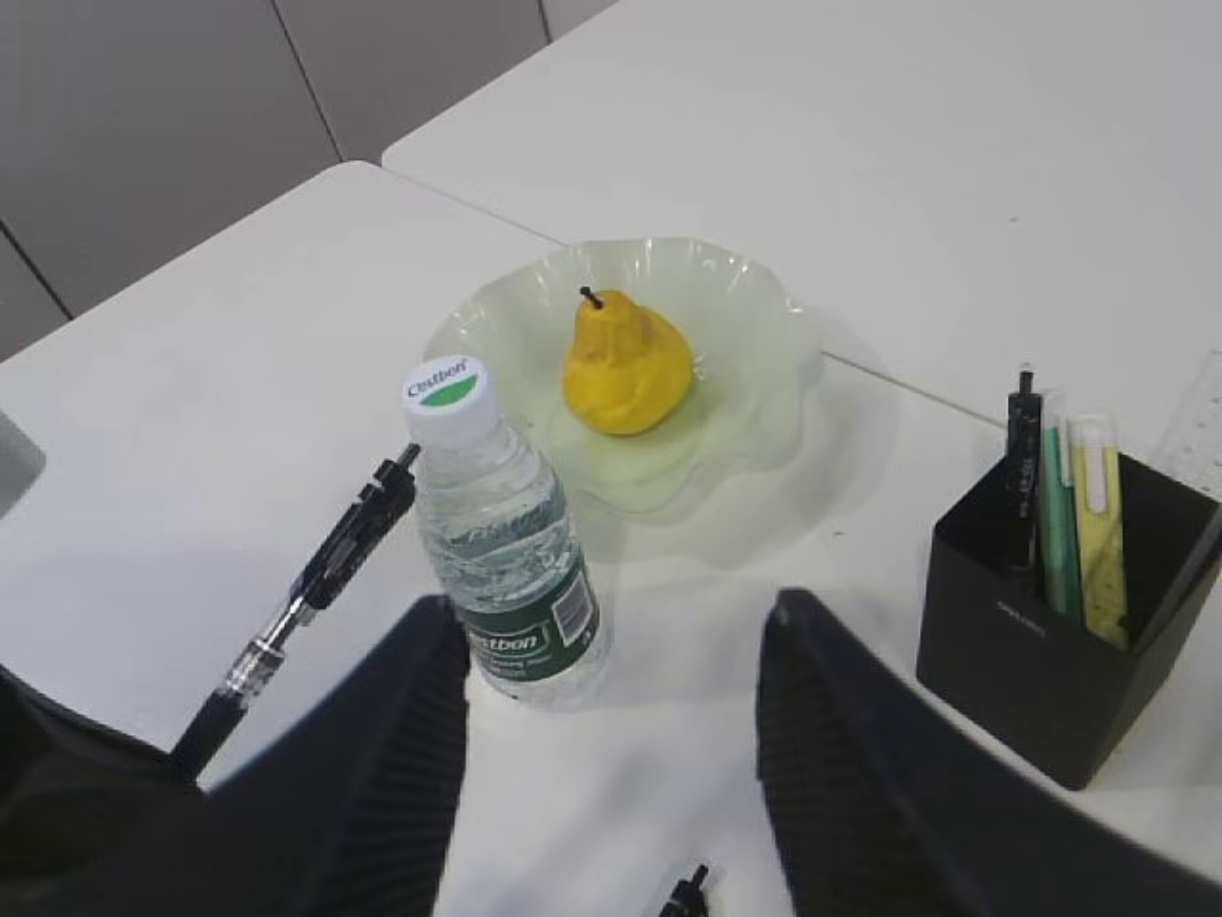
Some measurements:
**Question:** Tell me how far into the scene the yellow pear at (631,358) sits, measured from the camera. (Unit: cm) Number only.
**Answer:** 49.3

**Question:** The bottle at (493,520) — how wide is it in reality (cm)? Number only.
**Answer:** 5.3

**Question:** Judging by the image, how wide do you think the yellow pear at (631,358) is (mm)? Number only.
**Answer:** 69

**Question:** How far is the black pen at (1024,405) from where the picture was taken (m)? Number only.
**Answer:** 0.341

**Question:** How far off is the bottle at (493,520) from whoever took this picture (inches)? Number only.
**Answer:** 13.3

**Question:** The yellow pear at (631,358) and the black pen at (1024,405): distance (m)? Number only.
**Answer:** 0.209

